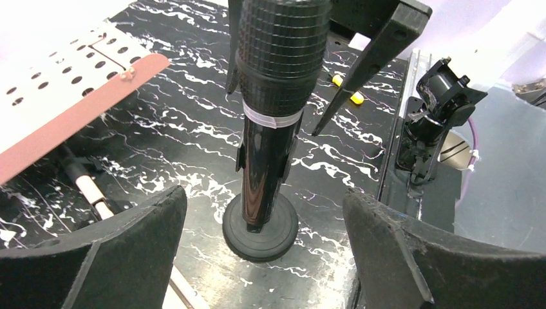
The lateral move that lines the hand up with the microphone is 0.3in to the right.
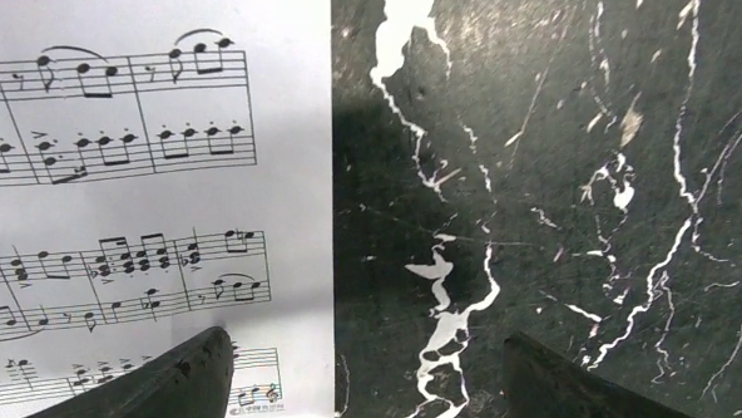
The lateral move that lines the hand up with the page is 2.0in to the left.
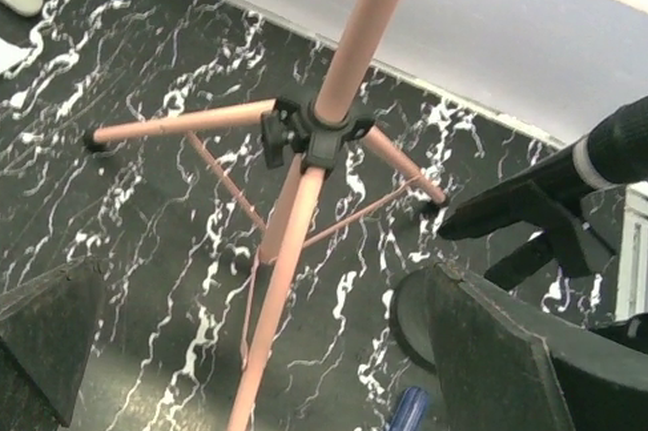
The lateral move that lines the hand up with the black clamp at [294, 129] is 0.5in to the right.
